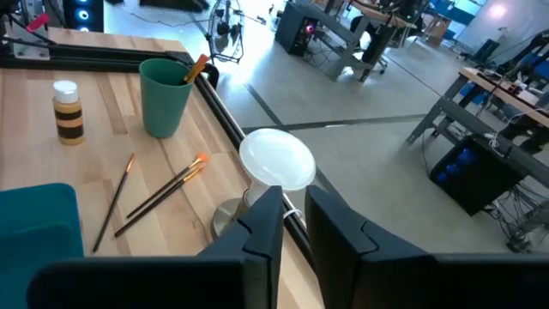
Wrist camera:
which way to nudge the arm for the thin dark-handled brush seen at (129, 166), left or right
Left.

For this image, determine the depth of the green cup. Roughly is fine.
446 millimeters.

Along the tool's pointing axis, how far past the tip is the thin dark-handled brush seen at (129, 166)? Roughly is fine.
309 millimeters.

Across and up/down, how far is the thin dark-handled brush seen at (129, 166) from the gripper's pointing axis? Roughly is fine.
Left by 239 millimeters; down by 121 millimeters.

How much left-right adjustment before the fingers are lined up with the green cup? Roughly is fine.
Left by 184 millimeters.

